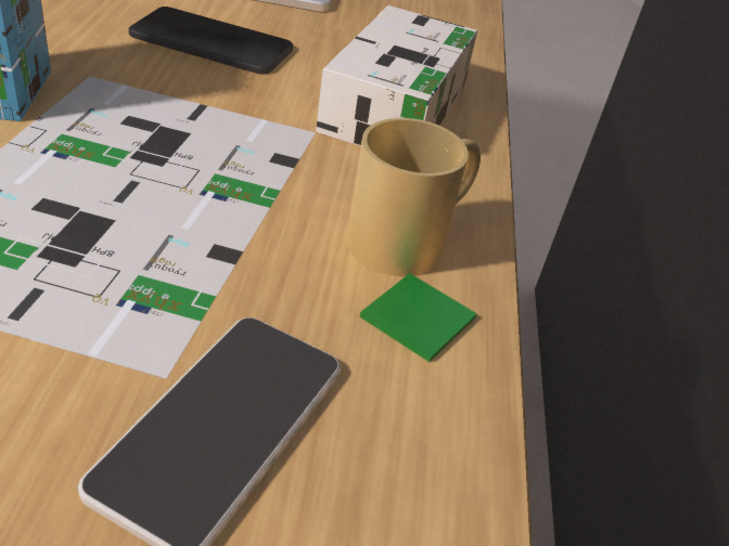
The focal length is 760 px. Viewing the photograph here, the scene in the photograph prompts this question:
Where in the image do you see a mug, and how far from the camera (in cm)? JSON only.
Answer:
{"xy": [408, 202], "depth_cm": 48.9}

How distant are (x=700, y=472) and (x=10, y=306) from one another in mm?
642

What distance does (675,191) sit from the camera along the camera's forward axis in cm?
94.8

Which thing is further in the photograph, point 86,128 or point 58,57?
point 58,57

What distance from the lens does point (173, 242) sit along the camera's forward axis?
0.524m

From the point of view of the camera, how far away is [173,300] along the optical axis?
18.96 inches

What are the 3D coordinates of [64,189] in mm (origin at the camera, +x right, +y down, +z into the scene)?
(-217, -61, 552)

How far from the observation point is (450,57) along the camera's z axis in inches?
26.33

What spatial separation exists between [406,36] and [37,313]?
40.7cm

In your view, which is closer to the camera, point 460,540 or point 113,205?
point 460,540

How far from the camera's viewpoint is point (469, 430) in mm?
436

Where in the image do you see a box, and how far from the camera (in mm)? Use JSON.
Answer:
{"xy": [394, 74], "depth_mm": 630}

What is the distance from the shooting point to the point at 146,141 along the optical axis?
0.613 m

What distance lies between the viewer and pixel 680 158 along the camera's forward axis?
0.950m

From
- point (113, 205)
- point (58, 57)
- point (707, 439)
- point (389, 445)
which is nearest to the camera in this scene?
point (389, 445)

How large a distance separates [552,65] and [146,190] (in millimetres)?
2180

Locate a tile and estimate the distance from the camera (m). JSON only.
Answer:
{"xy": [418, 316], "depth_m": 0.495}

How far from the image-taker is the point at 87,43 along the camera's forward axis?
724mm

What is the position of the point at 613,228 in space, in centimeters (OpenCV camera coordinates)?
(37.9, -6.9, 116.6)

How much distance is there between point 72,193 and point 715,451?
61.8 centimetres

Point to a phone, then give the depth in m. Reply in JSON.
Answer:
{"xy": [212, 39], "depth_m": 0.749}
